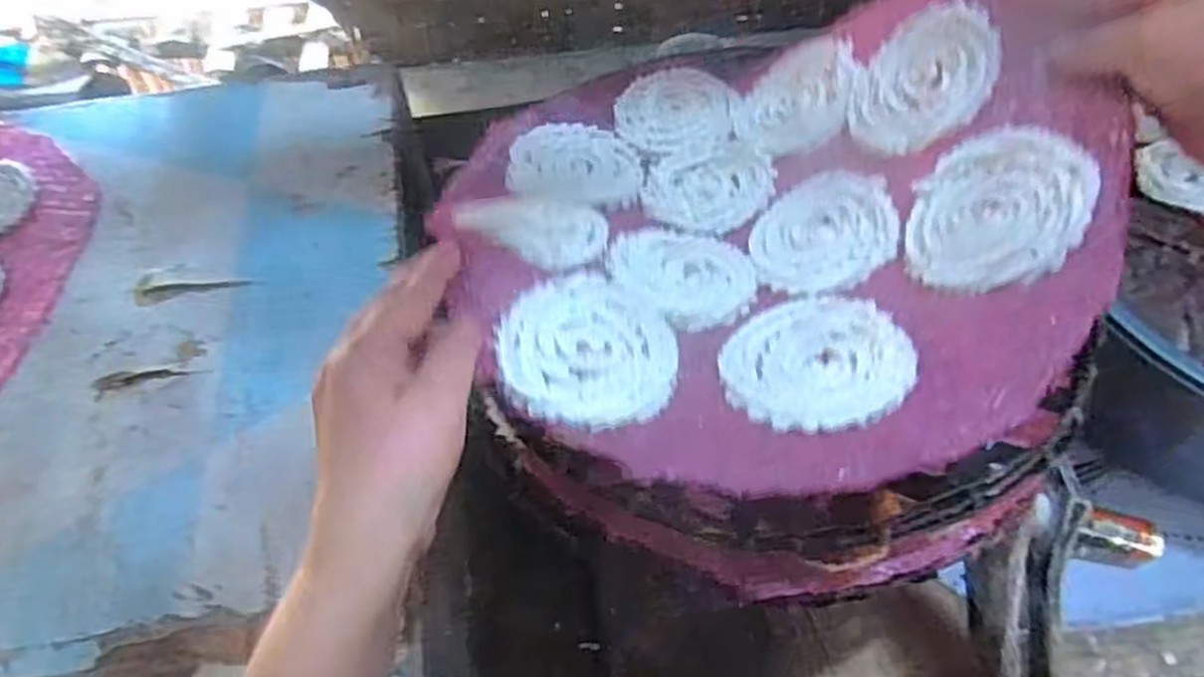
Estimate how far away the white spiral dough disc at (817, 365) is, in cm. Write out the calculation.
Edges: (717, 363), (918, 363)
Physical span: about 8.7 cm
Span in pixels = 918 - 717 = 201 px
Focal length: about 790 px
Depth = focal length * physical span / span in pixels = 790 * 8.7 / 201 = 34.2 cm
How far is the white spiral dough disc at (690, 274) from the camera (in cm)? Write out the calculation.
Edges: (605, 267), (756, 294)
Physical span: about 7.7 cm
Span in pixels = sqrt((756 - 605)^2 + (294 - 267)^2) = 153 px
Depth = focal length * physical span / span in pixels = 790 * 7.7 / 153 = 39.8 cm
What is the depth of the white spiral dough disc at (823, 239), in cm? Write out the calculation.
Edges: (749, 232), (900, 232)
Physical span: about 7.7 cm
Span in pixels = 900 - 749 = 151 px
Depth = focal length * physical span / span in pixels = 790 * 7.7 / 151 = 40.3 cm
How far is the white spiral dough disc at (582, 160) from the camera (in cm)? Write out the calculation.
Edges: (509, 154), (643, 172)
Physical span: about 8.3 cm
Span in pixels = sqrt((643 - 509)^2 + (172 - 154)^2) = 135 px
Depth = focal length * physical span / span in pixels = 790 * 8.3 / 135 = 48.6 cm
